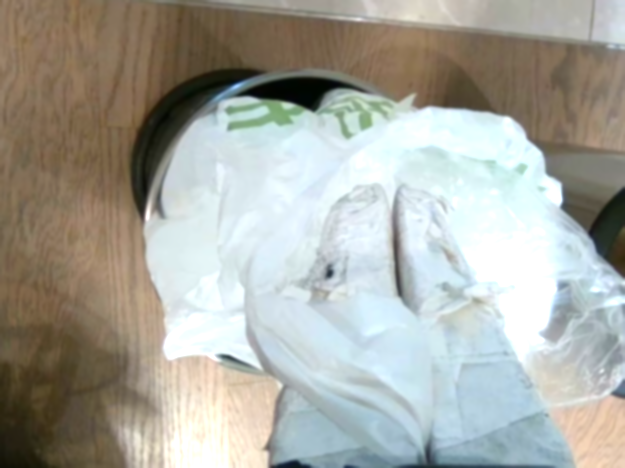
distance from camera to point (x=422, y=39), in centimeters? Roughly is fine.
68
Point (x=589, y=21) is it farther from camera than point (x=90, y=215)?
yes
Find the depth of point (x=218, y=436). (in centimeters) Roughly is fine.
70
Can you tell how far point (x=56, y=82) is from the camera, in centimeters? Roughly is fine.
58
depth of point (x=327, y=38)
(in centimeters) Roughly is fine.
65
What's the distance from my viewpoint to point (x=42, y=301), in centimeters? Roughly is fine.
62
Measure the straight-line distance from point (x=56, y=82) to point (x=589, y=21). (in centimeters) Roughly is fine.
68
